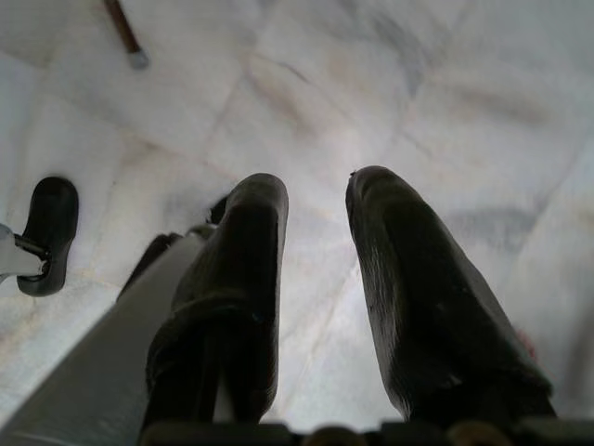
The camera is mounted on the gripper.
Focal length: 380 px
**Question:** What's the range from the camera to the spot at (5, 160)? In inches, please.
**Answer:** 23.7 in

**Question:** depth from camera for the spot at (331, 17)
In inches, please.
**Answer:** 25.1 in

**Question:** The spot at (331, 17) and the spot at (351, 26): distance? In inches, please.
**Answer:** 1.5 in

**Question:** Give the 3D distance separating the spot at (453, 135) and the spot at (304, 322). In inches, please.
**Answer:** 17.1 in

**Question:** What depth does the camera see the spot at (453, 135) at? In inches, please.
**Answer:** 26.5 in

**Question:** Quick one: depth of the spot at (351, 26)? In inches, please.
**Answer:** 25.3 in

